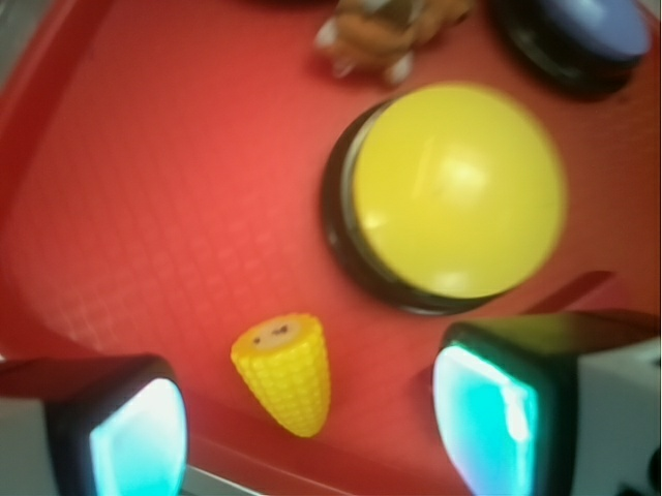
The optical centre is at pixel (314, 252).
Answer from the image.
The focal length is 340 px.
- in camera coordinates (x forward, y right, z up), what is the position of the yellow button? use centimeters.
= (10.5, 4.4, 1.9)
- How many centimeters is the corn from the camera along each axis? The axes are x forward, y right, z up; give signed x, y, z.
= (10.7, -0.9, -3.8)
